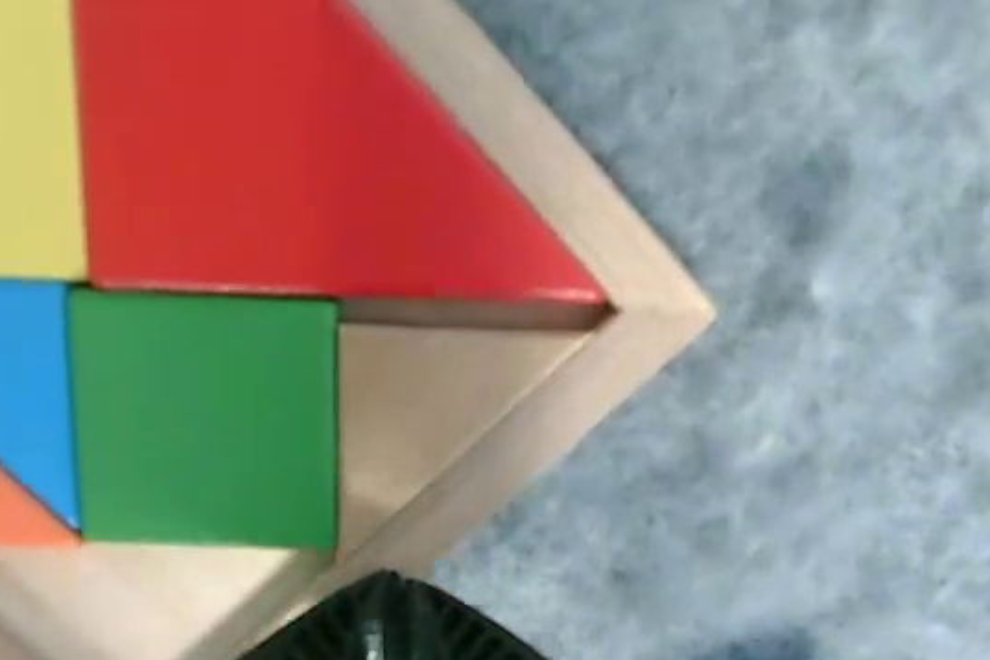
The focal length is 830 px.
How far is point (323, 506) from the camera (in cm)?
11.5
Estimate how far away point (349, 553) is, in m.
0.119
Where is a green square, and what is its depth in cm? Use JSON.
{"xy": [203, 395], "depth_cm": 11.2}
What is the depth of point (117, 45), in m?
0.102
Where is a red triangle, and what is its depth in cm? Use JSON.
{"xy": [264, 148], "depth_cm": 10.5}
